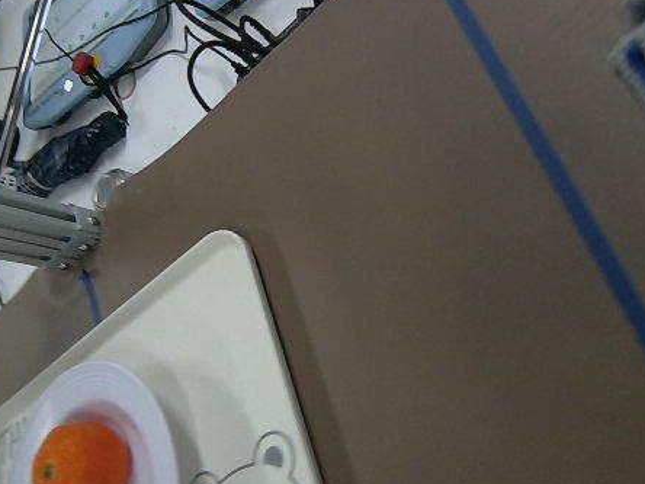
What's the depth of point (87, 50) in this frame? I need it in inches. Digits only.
34.2
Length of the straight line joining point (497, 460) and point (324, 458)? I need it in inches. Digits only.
4.5
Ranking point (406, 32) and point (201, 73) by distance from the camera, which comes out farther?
point (201, 73)
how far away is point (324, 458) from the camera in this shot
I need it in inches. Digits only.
16.3
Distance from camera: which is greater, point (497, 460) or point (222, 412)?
point (222, 412)
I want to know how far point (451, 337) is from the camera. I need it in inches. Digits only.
14.8
